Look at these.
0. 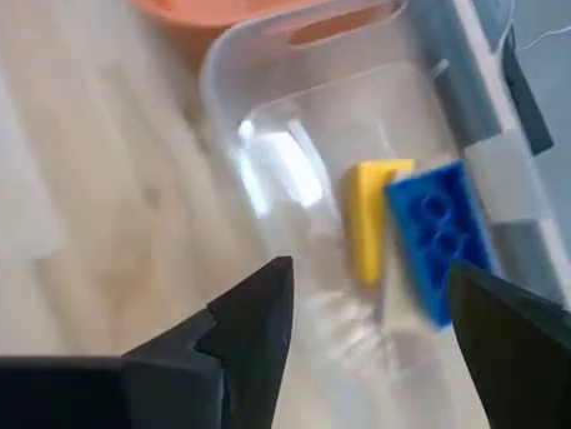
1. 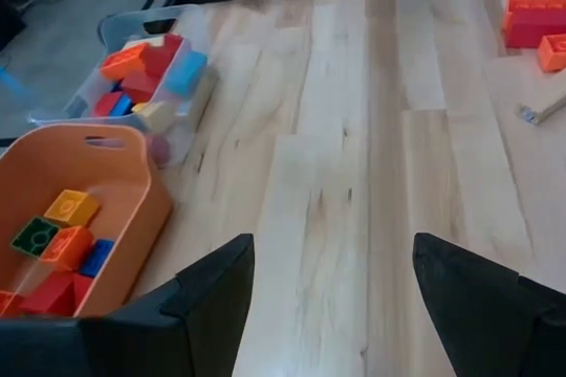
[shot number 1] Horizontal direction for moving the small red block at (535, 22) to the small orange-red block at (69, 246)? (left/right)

Left

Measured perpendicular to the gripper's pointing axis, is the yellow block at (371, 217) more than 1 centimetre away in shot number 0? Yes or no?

Yes

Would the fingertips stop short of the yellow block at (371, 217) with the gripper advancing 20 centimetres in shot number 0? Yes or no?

No

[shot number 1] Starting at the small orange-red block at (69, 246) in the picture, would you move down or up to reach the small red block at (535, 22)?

Up

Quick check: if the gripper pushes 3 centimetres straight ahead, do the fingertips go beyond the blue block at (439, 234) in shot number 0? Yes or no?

No

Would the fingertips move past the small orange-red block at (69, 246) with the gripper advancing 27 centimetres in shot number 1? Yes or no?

Yes

